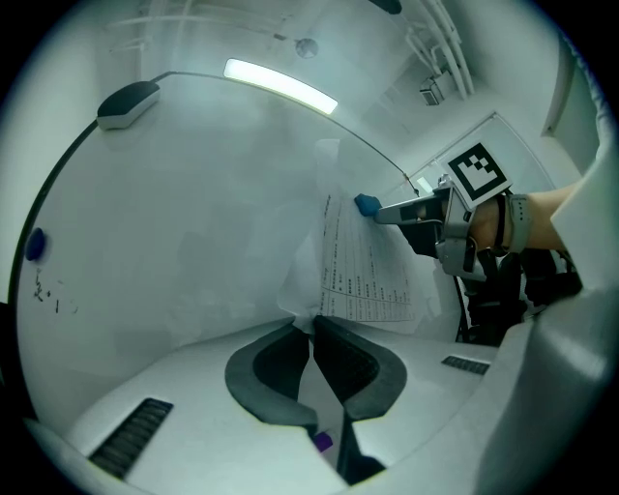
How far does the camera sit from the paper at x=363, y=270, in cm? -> 19.0
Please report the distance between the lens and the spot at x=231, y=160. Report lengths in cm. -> 14.7
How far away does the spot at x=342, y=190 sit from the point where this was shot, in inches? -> 9.4
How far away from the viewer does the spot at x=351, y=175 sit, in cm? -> 28.8
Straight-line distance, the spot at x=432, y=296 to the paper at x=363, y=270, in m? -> 0.282
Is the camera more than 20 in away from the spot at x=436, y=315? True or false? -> false
